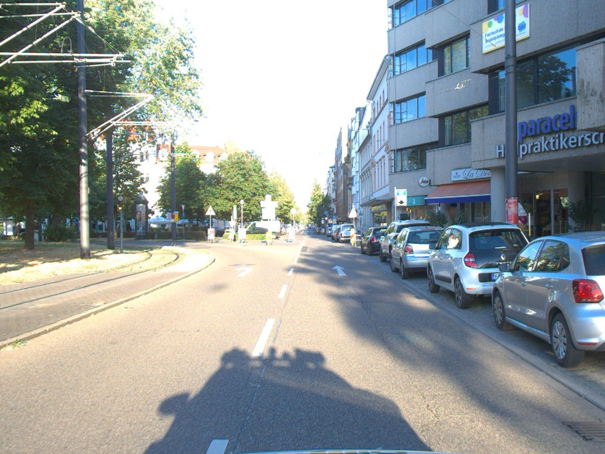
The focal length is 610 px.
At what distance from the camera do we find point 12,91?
20.5 meters

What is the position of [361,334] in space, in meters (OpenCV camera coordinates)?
(0.88, 1.51, 9.04)

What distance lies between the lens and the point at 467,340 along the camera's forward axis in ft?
28.1

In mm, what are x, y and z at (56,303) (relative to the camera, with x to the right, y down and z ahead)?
(-4989, 1490, 12611)

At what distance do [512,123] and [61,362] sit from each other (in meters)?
17.0

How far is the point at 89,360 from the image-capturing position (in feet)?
24.2

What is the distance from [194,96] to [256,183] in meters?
22.6

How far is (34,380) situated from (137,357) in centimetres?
127

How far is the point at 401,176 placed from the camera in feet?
167

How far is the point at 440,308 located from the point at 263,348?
206 inches

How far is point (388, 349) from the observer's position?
787 centimetres

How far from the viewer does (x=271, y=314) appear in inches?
436

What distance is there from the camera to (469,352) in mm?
7757

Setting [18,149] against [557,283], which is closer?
[557,283]

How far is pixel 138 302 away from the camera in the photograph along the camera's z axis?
13225mm

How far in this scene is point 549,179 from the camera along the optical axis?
29.5m

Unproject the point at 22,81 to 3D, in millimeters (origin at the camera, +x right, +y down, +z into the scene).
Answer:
(-9497, -4690, 21098)

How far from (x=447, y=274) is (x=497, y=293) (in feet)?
10.2

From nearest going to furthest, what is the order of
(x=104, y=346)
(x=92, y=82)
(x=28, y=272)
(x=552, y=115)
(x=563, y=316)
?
(x=563, y=316) → (x=104, y=346) → (x=28, y=272) → (x=552, y=115) → (x=92, y=82)

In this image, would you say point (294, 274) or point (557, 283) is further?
point (294, 274)

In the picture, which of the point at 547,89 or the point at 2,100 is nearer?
the point at 2,100

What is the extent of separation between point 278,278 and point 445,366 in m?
12.0

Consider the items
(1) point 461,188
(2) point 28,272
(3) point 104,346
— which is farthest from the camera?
(1) point 461,188
